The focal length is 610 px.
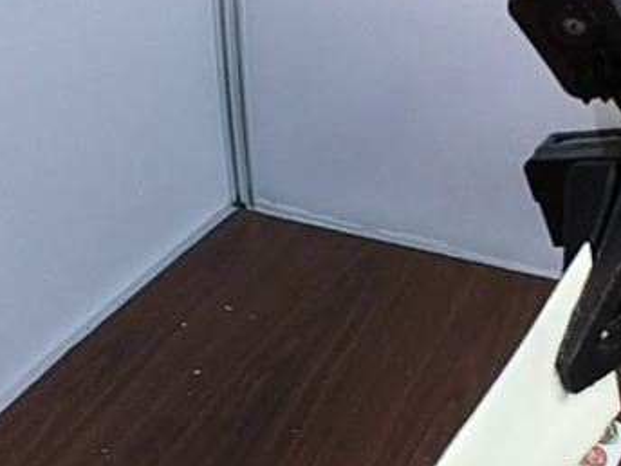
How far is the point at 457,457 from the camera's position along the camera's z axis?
0.135 m

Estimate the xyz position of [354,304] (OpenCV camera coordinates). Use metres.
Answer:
(0.053, 0.086, 0.728)

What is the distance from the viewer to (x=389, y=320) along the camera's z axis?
69.5cm

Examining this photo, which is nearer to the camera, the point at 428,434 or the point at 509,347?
the point at 428,434

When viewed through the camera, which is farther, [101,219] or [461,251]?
[461,251]

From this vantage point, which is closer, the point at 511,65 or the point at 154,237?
the point at 511,65

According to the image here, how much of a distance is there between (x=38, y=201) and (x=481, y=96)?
55.3 centimetres

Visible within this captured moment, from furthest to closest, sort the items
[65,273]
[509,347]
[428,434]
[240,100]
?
[240,100] → [65,273] → [509,347] → [428,434]

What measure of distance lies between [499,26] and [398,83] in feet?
0.533

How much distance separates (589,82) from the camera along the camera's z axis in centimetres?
18.2

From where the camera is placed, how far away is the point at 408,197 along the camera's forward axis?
0.872 m

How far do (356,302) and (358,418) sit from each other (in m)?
0.186

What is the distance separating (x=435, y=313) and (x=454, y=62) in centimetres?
31.9

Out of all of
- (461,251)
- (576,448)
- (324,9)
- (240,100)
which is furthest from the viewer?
(240,100)

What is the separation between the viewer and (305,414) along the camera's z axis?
0.580m

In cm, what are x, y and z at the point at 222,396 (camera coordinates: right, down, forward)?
(-9.1, 16.7, 60.6)

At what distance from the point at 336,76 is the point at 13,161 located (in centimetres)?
45.2

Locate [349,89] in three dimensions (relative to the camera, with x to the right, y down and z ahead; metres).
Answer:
(0.053, -0.201, 0.836)

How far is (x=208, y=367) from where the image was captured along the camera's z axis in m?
0.644

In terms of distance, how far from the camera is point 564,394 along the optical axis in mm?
166

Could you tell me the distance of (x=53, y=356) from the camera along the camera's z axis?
667 mm

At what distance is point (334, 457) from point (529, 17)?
454 mm

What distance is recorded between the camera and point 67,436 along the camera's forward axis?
22.06 inches
